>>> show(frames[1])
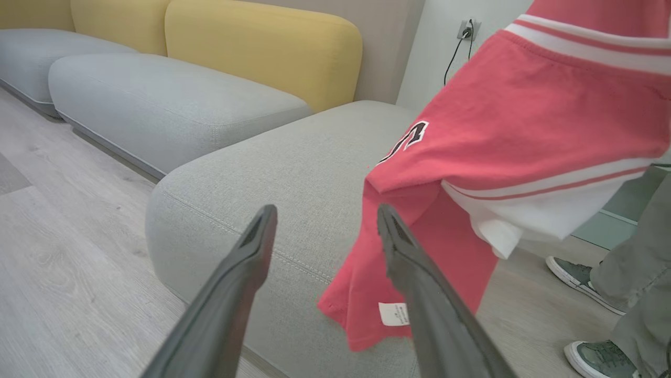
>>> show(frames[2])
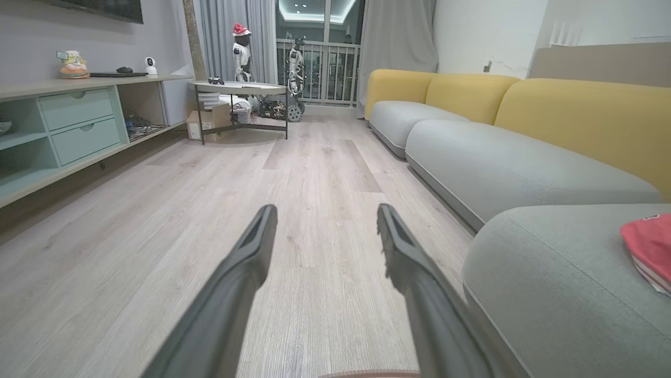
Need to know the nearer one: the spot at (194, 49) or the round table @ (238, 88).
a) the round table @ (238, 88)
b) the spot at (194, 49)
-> a)
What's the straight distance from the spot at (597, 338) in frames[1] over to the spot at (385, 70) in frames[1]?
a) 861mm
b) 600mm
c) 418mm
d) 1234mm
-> d)
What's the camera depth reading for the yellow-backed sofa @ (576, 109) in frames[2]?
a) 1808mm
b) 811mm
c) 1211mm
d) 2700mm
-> c)
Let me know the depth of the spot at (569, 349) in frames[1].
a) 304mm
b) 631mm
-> b)
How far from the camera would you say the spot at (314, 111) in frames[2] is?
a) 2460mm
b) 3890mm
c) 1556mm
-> b)
